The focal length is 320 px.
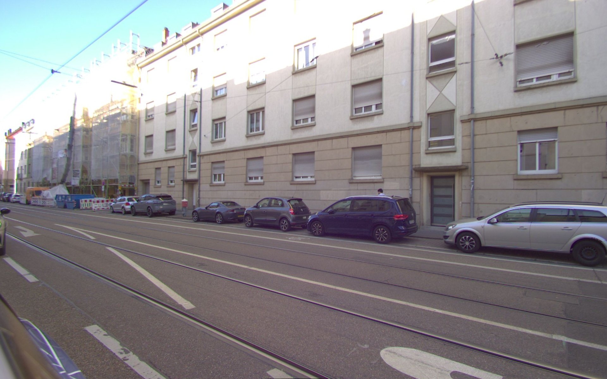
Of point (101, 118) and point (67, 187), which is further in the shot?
point (67, 187)

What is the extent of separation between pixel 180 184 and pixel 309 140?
14268 mm

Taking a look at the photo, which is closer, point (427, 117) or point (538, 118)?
point (538, 118)

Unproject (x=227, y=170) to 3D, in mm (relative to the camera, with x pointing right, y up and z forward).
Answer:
(-5190, 1313, 22998)

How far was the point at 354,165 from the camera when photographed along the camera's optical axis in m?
16.5

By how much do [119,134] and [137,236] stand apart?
23.9m

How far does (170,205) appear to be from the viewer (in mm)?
22887

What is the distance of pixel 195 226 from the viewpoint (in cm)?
1562

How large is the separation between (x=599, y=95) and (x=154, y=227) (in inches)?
703

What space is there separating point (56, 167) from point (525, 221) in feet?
179

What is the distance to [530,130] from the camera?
11.8 metres

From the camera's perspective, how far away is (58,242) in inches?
375

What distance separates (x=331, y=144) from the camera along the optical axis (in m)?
17.2

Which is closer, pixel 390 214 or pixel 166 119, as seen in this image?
pixel 390 214

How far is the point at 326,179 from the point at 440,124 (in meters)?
6.59

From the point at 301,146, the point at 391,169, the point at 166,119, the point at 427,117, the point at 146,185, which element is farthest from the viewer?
the point at 146,185

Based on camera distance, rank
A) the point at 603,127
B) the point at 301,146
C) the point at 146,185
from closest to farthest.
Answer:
1. the point at 603,127
2. the point at 301,146
3. the point at 146,185

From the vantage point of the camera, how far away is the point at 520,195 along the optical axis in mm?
11754

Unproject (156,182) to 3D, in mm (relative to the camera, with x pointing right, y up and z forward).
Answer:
(-13674, 533, 30284)

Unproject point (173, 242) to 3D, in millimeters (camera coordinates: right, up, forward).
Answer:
(-3909, -1631, 9851)

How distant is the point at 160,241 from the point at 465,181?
38.5ft

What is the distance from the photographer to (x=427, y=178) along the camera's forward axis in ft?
45.8

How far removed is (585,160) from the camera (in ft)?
34.9
